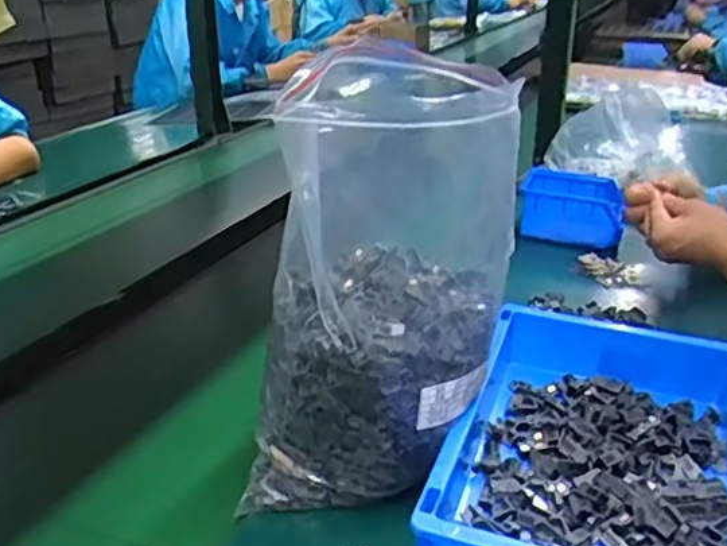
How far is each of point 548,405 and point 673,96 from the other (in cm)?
159.0

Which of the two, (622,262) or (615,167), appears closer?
(622,262)

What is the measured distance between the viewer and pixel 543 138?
4.307ft

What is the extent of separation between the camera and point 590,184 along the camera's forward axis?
42.10 inches

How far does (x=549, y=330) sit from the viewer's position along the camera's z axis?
694mm

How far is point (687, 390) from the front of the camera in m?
0.680

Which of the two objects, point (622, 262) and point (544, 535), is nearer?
point (544, 535)

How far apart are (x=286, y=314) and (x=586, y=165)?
75.6 centimetres

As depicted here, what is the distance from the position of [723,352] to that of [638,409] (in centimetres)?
10.4

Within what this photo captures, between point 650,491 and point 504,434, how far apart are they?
11.7cm

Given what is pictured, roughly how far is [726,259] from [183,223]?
1.225m

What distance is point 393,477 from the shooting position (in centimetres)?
52.8

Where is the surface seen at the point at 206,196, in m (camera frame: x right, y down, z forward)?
(-0.346, -0.169, 1.668)

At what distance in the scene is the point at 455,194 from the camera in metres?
0.551

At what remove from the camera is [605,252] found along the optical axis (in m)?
1.007

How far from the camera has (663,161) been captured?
1.105m

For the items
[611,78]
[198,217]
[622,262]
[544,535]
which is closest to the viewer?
[544,535]

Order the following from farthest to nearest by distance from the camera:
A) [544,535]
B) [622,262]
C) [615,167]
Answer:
[615,167]
[622,262]
[544,535]

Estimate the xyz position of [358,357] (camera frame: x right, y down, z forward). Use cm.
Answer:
(-0.3, 5.2, 46.7)

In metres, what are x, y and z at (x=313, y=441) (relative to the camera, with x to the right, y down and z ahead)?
(-0.035, 0.115, 0.516)

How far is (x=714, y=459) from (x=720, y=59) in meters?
2.111

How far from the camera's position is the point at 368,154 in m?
0.593

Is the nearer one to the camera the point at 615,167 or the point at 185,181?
the point at 615,167
